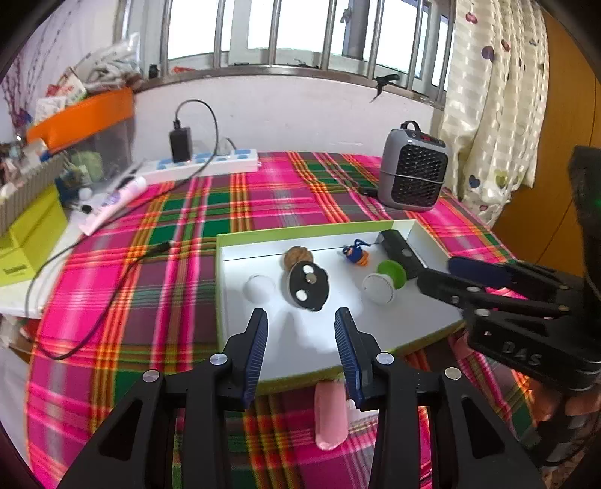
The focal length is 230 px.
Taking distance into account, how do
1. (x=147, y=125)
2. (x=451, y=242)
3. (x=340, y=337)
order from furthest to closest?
(x=147, y=125) > (x=451, y=242) > (x=340, y=337)

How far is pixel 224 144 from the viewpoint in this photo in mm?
407

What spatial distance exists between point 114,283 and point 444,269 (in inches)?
14.75

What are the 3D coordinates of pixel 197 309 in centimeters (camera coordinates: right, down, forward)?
(-9.3, 4.8, 19.2)

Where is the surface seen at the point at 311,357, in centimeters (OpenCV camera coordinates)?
(0.9, 7.9, 16.9)

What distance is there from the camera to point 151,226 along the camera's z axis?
0.887 ft

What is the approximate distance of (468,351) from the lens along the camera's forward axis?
0.161 m

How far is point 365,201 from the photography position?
36.5 cm

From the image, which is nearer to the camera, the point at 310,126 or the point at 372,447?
the point at 372,447

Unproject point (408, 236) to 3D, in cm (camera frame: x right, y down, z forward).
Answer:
(14.4, -2.6, 28.6)

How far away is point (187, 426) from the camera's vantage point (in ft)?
0.146

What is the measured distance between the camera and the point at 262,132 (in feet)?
1.770

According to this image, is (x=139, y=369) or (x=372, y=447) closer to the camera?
(x=372, y=447)

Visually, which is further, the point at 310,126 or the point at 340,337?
the point at 310,126

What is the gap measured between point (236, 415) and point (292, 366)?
58 millimetres

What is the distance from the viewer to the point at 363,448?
11.6cm

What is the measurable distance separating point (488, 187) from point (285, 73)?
76.4 centimetres

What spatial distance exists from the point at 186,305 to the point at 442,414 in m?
0.207

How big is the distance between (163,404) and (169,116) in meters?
0.630

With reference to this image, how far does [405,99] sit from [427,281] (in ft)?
2.192

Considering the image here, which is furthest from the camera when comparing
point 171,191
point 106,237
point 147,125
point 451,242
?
point 147,125

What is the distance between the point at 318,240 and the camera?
0.251m

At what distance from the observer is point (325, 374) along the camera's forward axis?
13.3cm
